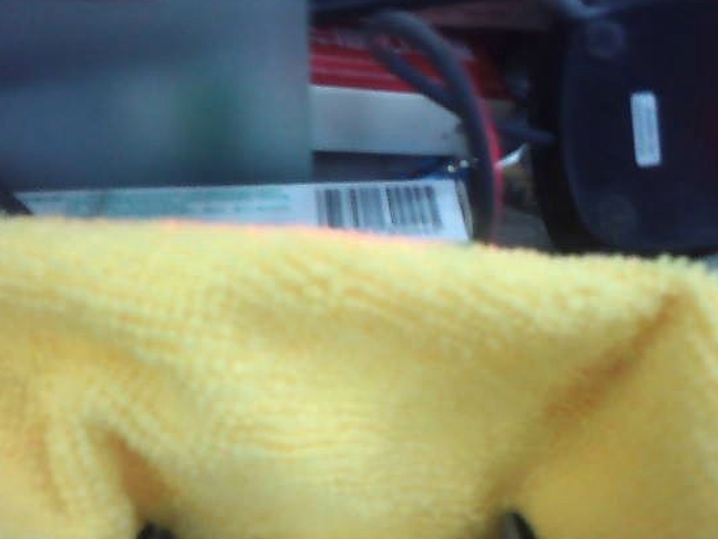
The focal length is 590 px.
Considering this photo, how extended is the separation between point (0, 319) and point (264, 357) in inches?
1.17

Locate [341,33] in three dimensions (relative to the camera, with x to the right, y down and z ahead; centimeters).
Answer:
(-0.3, -4.7, 12.0)

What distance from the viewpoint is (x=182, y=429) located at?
0.075 meters

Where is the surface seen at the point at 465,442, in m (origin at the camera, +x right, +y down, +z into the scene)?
(0.015, 0.024, 0.083)

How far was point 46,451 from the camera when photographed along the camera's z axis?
76 mm

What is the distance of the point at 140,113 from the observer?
0.114 m

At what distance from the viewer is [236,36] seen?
0.112 m

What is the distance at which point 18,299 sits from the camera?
0.227 ft

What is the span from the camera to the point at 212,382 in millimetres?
73

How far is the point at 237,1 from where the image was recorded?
108 mm

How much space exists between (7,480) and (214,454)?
0.080ft

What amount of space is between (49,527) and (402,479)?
4.5cm

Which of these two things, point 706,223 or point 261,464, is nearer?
point 261,464

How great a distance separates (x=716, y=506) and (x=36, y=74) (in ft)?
0.396

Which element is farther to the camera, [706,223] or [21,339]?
[706,223]

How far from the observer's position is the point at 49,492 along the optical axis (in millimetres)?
75

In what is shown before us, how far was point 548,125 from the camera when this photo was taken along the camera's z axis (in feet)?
0.369

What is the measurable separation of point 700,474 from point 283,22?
9.8cm

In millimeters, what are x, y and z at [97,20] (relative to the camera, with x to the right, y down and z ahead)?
(-44, -42, 106)

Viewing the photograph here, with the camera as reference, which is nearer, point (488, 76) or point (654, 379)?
point (654, 379)
